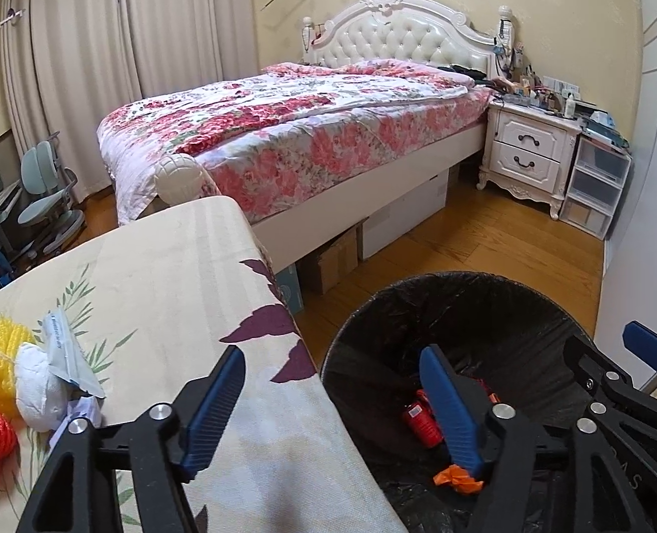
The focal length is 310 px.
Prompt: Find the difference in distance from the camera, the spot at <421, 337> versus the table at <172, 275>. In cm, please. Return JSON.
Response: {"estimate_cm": 9.8}

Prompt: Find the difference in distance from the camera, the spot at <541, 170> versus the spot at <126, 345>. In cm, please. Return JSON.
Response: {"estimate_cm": 114.5}

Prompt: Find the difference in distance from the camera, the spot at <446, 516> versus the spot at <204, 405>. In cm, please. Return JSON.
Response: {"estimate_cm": 6.2}

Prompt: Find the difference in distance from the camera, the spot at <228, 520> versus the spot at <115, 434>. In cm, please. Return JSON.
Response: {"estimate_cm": 3.5}

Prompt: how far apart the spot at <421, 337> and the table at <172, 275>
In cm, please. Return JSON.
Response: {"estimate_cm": 26.6}

